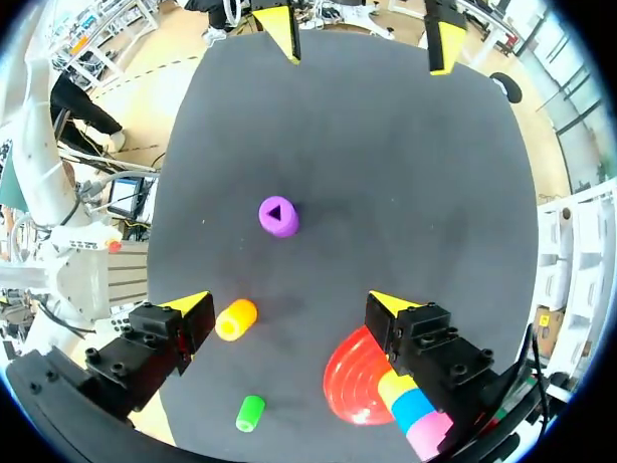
### What depth does the camera see the point at <251, 267> at? Answer in metres. No need to be exact. Format: JSON
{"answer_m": 0.23}

### So how far away from us is the point at <310, 272> in this picture? Answer in metres. No need to be exact. Format: JSON
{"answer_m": 0.23}

### Measure the straight-line distance from the point at <255, 207> to the point at <310, 272>. Answer in metres. No need to be exact. Format: JSON
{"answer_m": 0.09}

